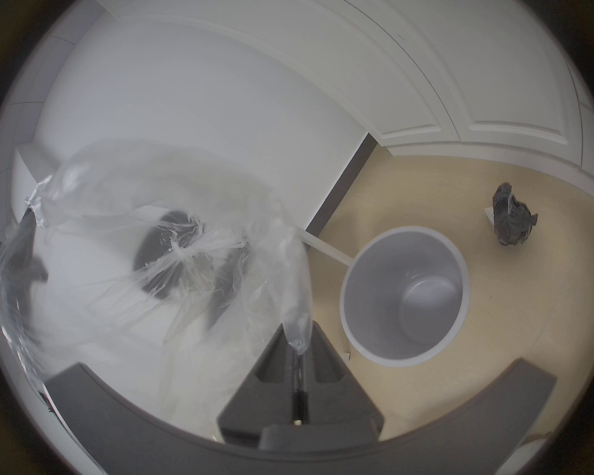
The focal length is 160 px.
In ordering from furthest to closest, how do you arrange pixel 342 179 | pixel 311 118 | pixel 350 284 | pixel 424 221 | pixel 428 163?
1. pixel 342 179
2. pixel 311 118
3. pixel 428 163
4. pixel 424 221
5. pixel 350 284

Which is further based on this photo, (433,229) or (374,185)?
(374,185)

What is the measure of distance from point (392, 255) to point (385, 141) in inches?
23.50

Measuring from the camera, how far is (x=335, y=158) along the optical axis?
830 millimetres

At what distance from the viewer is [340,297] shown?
307 mm

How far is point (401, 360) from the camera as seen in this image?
0.159 metres

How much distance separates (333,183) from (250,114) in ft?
1.912

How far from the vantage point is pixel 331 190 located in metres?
0.893

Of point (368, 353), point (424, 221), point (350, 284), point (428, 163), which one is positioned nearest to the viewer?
point (368, 353)

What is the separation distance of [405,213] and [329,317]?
50.7cm

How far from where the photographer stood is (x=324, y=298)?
688 millimetres

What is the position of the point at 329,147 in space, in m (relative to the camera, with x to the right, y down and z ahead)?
(0.180, -0.502, 0.799)

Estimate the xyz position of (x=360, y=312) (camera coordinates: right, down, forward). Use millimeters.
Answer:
(138, 160, 311)

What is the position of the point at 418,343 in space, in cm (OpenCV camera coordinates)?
(30.6, 26.3, 29.0)

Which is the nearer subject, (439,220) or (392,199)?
(439,220)

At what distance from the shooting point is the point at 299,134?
0.742m

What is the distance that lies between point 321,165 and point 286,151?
0.205 meters

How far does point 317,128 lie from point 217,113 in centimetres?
52.4

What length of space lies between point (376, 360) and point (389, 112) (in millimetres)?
704

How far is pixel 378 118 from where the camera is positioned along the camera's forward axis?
19.36 inches

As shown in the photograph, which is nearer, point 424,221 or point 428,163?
point 424,221

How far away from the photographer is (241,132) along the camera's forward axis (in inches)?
26.61

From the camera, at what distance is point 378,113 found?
46.3 cm
